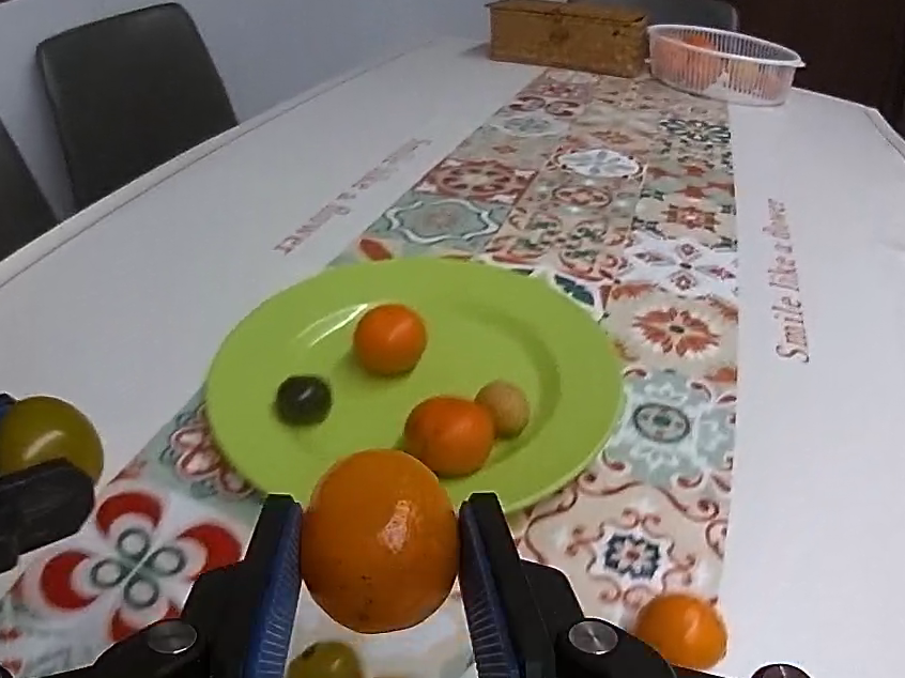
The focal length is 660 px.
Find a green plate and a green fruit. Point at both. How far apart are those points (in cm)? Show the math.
Green plate: at (497, 324), depth ≈ 39.0 cm
Green fruit: at (325, 676), depth ≈ 20.4 cm
Offset in the image plane ≈ 15.2 cm
Depth offset = 39.0 − 20.4 = 18.6 cm
Distance = √(offset in the image plane² + depth offset²) = √(15.2² + 18.6²) = 24.0 cm
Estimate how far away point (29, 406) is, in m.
0.137
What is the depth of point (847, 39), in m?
1.703
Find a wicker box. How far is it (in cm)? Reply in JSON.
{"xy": [598, 40], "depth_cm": 92.3}
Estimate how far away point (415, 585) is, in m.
0.106
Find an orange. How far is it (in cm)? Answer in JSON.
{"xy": [379, 536], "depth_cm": 10.6}
